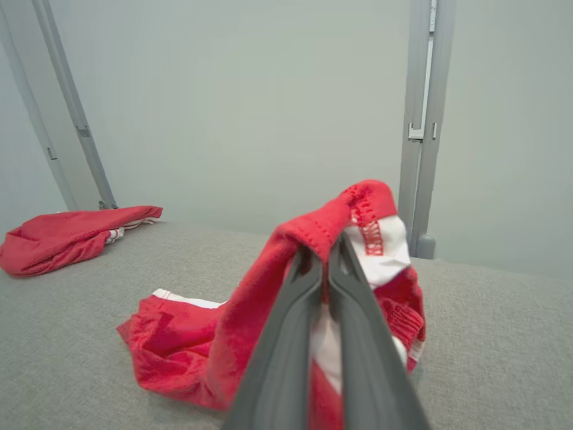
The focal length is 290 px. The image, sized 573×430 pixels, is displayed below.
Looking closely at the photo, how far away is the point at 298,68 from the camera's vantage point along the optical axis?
0.637m

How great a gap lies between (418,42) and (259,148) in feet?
1.384

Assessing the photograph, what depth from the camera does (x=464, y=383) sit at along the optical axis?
8.64 inches

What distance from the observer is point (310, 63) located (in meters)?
0.622

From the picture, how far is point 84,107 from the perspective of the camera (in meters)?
0.956

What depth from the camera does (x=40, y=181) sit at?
0.882 m

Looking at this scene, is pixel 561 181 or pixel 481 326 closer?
pixel 481 326

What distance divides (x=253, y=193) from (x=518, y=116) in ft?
2.056

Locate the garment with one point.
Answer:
(321, 229)

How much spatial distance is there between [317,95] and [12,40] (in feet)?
2.679

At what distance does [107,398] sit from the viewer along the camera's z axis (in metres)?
0.250

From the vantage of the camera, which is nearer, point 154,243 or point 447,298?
point 447,298

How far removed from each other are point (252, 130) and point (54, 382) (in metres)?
0.610

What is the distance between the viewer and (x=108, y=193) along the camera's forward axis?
106.5 centimetres

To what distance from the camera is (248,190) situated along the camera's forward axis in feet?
2.721

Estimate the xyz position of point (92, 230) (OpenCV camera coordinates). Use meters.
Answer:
(-0.304, 0.024, 0.487)

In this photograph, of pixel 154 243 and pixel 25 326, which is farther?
pixel 154 243

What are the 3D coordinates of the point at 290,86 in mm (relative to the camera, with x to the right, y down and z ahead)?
(11, -289, 661)
